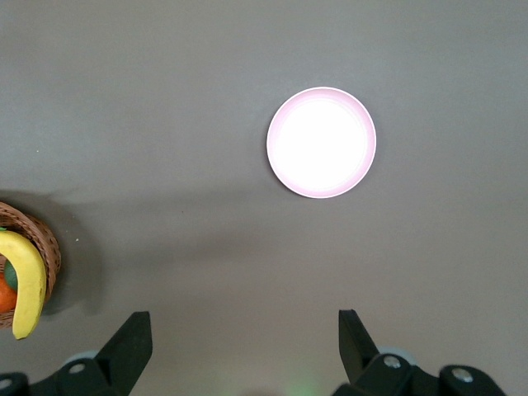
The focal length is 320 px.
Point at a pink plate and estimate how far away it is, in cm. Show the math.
Location: (321, 143)
Opposite edges: (281, 182), (361, 103)
Size in the image = sqrt((361 - 281)^2 + (182 - 103)^2) = 112 px
Actual size: about 20.1 cm
Distance = focal length * actual size / size in the image = 320 * 20.1 / 112 = 57.4 cm
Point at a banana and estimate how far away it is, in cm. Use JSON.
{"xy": [26, 285], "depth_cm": 52.3}
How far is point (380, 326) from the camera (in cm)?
66.6
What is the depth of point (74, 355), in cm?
66.4
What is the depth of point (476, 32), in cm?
56.1
